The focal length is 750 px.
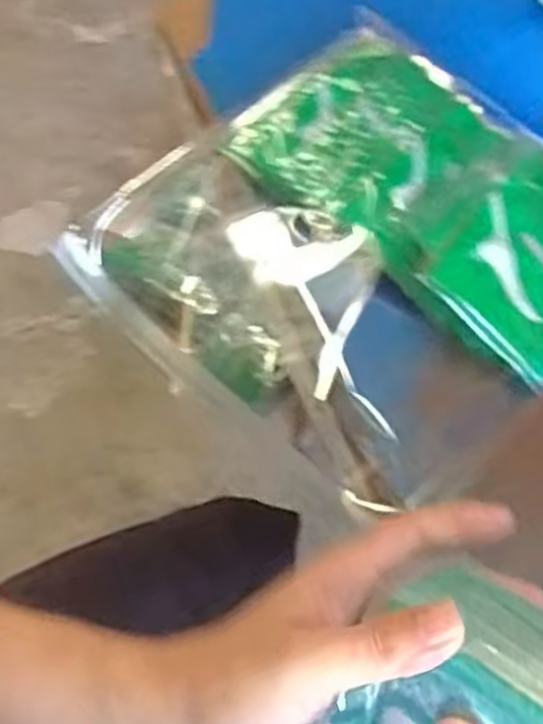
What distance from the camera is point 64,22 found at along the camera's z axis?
172.5 centimetres

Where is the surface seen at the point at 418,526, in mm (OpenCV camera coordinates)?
(65, 72, 323)

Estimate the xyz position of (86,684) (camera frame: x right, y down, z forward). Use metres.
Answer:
(-0.074, 0.129, 0.296)

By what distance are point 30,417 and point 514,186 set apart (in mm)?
975

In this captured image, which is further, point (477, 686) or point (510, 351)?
point (510, 351)

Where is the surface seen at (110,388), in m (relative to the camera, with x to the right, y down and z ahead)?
(-0.274, 0.047, 1.289)

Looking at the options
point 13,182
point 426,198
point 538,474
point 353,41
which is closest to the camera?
point 538,474

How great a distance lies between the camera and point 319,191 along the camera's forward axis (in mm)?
496

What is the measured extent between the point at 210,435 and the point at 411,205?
2.580 ft

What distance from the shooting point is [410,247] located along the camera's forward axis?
471 millimetres

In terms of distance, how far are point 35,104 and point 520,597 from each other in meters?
1.51

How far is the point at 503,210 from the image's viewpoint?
0.48 meters

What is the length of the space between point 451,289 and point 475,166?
93 mm

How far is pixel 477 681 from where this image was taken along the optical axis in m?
0.26

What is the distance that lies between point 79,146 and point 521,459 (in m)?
1.33

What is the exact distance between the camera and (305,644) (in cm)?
26.5

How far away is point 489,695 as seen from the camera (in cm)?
25.6

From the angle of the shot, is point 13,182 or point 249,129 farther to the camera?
point 13,182

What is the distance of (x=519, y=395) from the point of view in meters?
0.46

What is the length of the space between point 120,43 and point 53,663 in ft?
5.20

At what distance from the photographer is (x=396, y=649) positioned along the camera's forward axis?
25.5cm

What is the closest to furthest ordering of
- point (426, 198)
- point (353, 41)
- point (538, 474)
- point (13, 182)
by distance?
1. point (538, 474)
2. point (426, 198)
3. point (353, 41)
4. point (13, 182)

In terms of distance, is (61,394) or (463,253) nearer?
(463,253)
